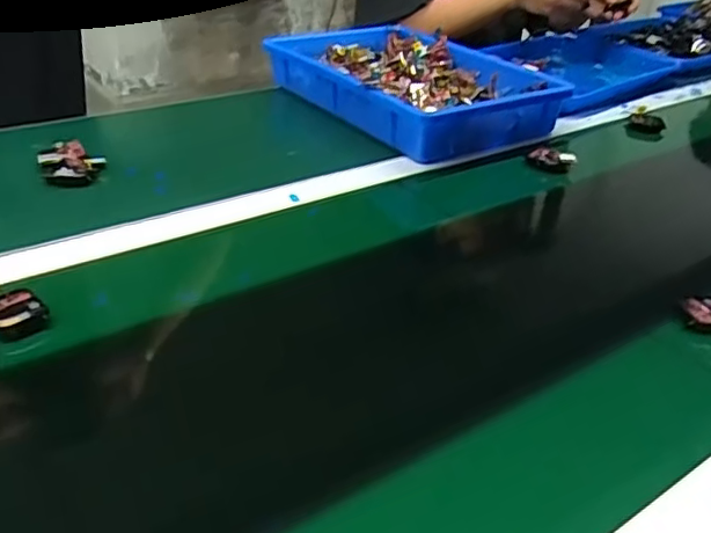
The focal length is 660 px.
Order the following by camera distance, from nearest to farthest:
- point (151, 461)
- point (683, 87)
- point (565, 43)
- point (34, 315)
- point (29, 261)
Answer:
point (34, 315) → point (29, 261) → point (683, 87) → point (565, 43) → point (151, 461)

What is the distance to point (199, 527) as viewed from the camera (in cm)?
148.0

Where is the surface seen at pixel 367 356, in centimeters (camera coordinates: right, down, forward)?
(2.8, 20.7, 152.7)

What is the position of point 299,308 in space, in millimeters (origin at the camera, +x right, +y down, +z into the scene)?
(-129, 97, 1523)

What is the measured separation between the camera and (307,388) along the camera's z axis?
5.034 ft

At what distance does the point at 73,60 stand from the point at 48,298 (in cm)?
61.1

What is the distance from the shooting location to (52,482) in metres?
0.910

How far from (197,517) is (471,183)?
1104mm

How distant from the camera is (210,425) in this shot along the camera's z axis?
1.517 metres

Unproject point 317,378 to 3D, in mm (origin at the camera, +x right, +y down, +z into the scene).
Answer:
(-87, 259, 1535)

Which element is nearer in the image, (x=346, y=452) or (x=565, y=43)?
(x=565, y=43)

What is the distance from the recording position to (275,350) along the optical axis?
1534mm

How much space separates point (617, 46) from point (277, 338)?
0.920 m

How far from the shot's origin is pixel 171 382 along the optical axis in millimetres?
1499

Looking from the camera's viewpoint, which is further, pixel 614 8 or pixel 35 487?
pixel 614 8

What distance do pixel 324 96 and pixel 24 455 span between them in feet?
2.026

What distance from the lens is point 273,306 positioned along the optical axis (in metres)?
1.523

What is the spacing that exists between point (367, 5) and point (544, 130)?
483 mm

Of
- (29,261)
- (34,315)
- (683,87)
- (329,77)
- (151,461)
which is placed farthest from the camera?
(151,461)

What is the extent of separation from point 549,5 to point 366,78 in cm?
38.4

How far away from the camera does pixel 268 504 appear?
1518 millimetres

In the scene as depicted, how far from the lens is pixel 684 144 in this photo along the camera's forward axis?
1893 mm

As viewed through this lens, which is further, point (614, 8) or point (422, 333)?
point (422, 333)
